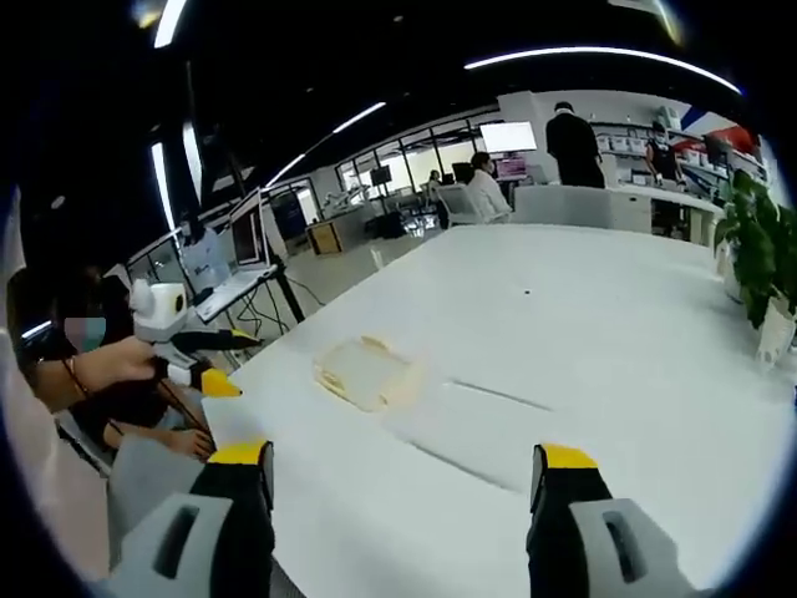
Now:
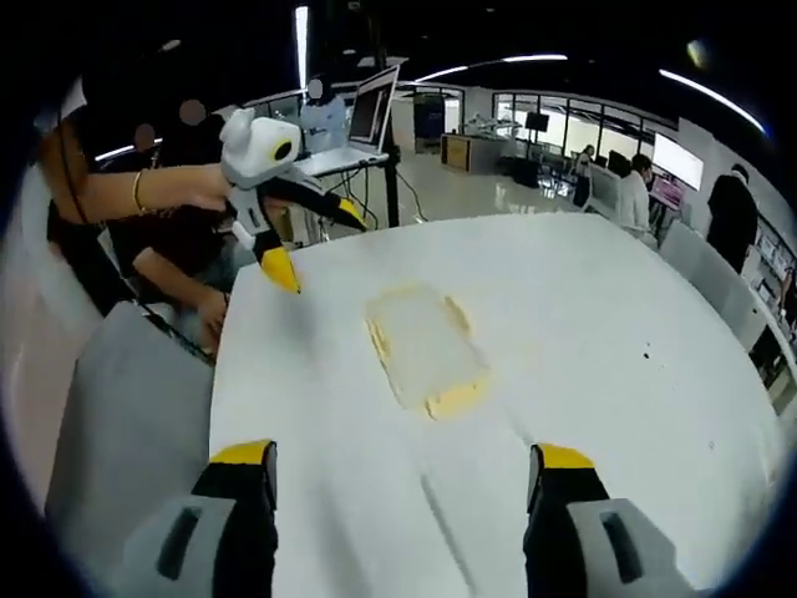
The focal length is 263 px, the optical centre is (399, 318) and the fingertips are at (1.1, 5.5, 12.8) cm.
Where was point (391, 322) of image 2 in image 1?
[336, 369]
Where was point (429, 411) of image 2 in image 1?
[386, 403]
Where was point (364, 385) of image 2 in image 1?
[336, 414]
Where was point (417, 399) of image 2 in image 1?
[375, 401]
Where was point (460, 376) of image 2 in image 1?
[395, 375]
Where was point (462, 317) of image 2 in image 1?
[379, 343]
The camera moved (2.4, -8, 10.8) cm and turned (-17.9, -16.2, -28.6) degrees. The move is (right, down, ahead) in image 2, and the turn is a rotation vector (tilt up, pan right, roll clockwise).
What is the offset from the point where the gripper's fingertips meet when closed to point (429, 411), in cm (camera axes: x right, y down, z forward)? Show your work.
Same point in image 1: (386, 403)
Lens distortion: small
With the camera's turn undone = (386, 403) rotated by (17.9, 16.2, 28.6) degrees = (440, 323)
Shift in y = 323 − 411 = -88 px
Pixels from centre = 323 − 318 = 5 px
Depth = (focal length × move down − pixels from centre × move ahead) / shift = (263 × (-8) − 5 × 10.8) / (-88) = (-2104 − 54) / (-88) = -2158 / (-88) = 24.5 cm
Right of the camera ≈ 2.9 cm
Down from the camera ≈ 9.1 cm
From the fingertips = (right, down, depth) − fingertips = (2.9, 9.1, 24.5) − (1.1, 5.5, 12.8) = (1.8, 3.6, 11.7) cm
Is that point where the fingertips would close? no
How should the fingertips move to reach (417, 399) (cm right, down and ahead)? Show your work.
Same point in image 1: (375, 401)
Lens distortion: small
With the camera's turn undone = (375, 401) rotated by (17.9, 16.2, 28.6) degrees = (431, 316)
Shift in y = 316 − 399 = -83 px
Pixels from centre = 316 − 318 = -2 px
Depth = (focal length × move down − pixels from centre × move ahead) / shift = (263 × (-8) − (-2) × 10.8) / (-83) = (-2104 − (-21.6)) / (-83) = -2082.4 / (-83) = 25.1 cm
Right of the camera ≈ 1.8 cm
Down from the camera ≈ 8.0 cm
From the fingertips = (right, down, depth) − fingertips = (1.8, 8.0, 25.1) − (1.1, 5.5, 12.8) = (0.7, 2.5, 12.3) cm
Is that point where the fingertips would close? no
